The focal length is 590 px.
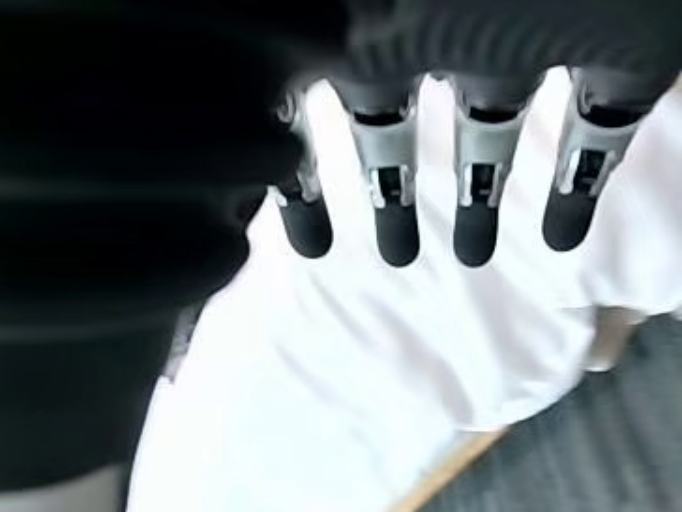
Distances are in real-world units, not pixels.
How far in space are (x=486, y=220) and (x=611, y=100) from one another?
6.1 centimetres

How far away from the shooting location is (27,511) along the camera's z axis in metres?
0.14

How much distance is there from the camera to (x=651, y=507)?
2.184ft

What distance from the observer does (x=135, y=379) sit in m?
0.12

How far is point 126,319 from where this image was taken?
8.2cm

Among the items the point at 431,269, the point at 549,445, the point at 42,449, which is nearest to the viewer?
the point at 42,449

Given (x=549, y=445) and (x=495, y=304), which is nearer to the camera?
(x=495, y=304)

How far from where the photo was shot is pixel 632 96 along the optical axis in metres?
0.10

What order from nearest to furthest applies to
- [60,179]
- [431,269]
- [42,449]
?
1. [60,179]
2. [42,449]
3. [431,269]

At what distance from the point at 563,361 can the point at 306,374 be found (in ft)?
0.72

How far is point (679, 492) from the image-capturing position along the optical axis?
64.1 cm

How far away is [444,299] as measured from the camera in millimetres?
456

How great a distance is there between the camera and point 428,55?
85 millimetres

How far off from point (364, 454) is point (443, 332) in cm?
15.6

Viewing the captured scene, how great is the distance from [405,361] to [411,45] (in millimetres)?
414

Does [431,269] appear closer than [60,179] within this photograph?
No

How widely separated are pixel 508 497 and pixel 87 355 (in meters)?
0.95

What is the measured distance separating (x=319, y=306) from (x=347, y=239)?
2.38 inches

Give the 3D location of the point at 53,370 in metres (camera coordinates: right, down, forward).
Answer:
(-0.047, 0.019, 0.104)

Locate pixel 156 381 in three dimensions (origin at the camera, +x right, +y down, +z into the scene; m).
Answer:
(-0.037, 0.026, 0.124)

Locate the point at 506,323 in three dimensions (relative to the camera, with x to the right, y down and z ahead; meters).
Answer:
(0.131, 0.053, 0.454)

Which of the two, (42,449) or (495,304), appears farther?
(495,304)

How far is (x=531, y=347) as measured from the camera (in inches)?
18.02
